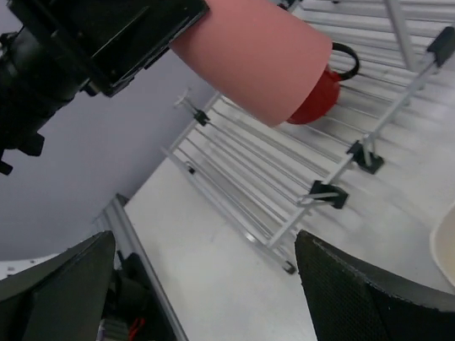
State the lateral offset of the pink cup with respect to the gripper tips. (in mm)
Maybe 35 mm to the right.
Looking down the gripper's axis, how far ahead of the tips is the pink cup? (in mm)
139 mm from the fingertips.
